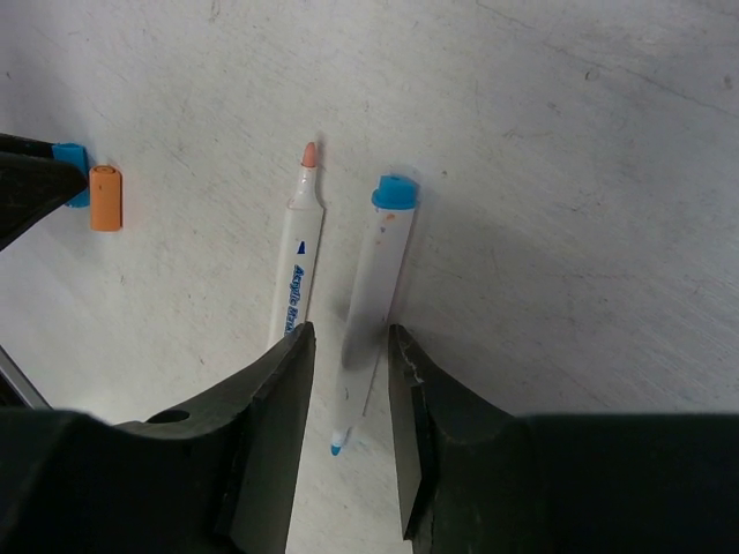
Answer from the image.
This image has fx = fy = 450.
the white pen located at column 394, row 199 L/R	Right
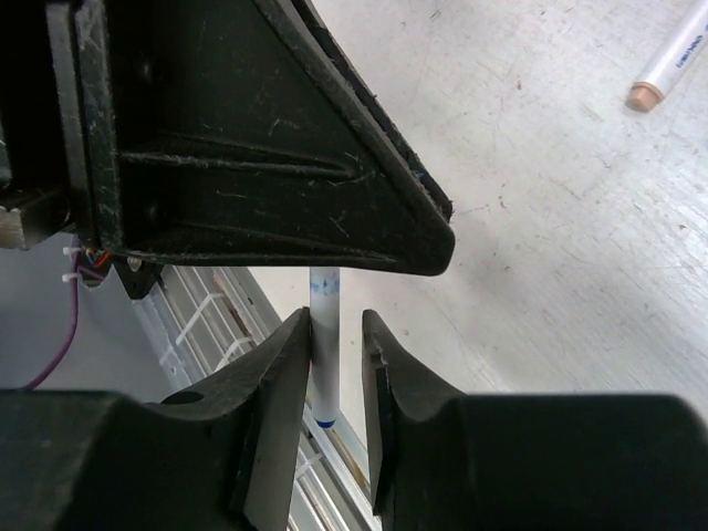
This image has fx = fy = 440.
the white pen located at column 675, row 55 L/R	Right
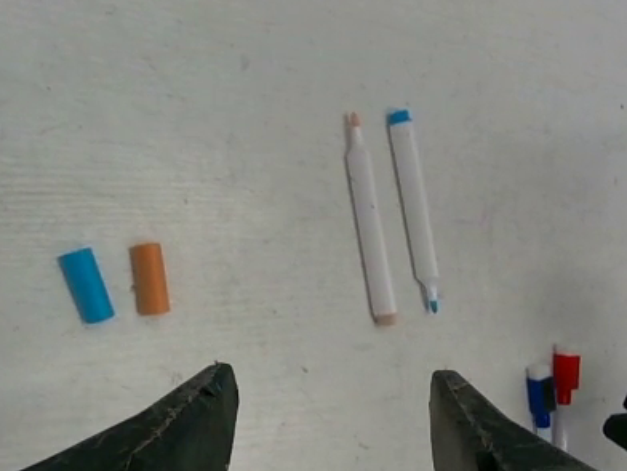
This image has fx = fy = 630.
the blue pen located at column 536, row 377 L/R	Right
